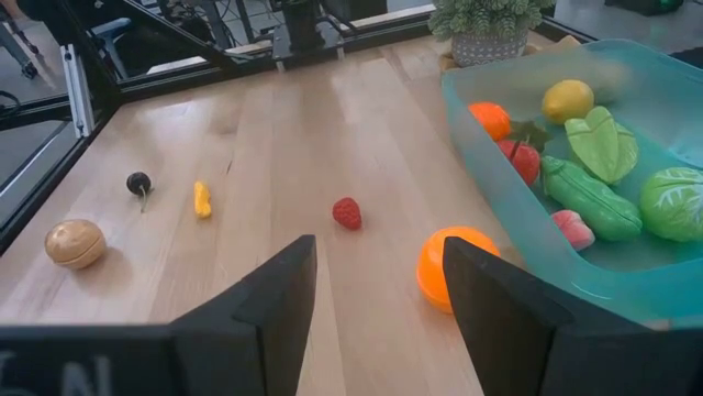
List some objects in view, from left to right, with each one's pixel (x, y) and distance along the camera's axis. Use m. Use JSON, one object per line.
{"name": "black round fruit", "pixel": [138, 183], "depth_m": 0.389}
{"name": "red strawberry", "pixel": [346, 211], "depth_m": 0.303}
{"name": "orange ball", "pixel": [431, 279], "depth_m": 0.227}
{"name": "potted green plant", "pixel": [480, 31], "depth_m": 0.410}
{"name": "orange ball", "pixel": [490, 116], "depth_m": 0.337}
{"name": "red strawberry", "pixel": [526, 160], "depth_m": 0.286}
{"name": "yellow lemon", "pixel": [568, 99], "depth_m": 0.339}
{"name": "green leafy vegetable", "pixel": [606, 149], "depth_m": 0.278}
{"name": "teal plastic bin", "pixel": [648, 279], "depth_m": 0.170}
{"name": "green leafy vegetable", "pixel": [671, 200], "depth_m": 0.228}

